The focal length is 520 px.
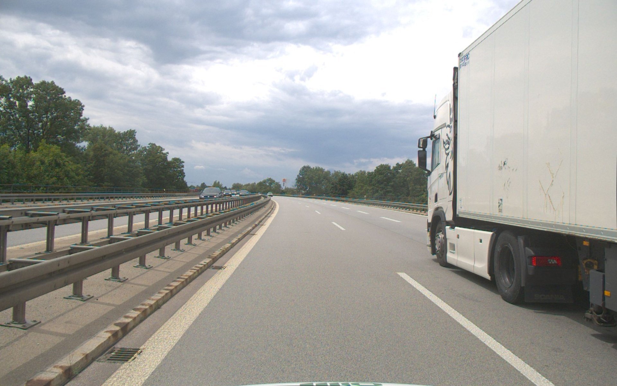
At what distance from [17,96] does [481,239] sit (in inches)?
3293

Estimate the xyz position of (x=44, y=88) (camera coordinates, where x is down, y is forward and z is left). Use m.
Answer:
(-14.32, 76.85, 39.92)

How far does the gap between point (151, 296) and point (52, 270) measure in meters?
2.35

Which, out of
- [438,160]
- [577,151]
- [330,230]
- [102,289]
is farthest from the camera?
[330,230]

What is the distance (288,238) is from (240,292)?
30.9ft

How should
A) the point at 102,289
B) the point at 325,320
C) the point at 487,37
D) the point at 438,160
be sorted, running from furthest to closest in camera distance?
the point at 438,160
the point at 487,37
the point at 102,289
the point at 325,320

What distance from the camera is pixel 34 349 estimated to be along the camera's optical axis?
177 inches

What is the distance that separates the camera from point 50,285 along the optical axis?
15.6 ft

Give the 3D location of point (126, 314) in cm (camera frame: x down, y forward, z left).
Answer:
(137, 597, 215)

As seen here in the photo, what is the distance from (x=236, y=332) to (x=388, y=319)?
188cm

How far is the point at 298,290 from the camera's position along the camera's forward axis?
8099mm

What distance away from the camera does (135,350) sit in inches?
201

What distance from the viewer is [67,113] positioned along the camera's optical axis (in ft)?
258

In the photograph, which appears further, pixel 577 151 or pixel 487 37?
pixel 487 37

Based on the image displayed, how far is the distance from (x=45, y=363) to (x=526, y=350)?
4.41 metres

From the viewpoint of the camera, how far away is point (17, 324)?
498 centimetres

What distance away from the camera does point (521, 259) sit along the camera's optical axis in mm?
7137

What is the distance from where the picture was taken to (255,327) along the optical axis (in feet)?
19.3

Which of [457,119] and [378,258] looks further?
[378,258]

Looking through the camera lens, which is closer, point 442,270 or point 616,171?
point 616,171

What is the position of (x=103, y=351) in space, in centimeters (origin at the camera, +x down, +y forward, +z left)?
(143, 481, 195)

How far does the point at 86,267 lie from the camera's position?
18.9 ft

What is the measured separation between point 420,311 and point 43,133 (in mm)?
84279
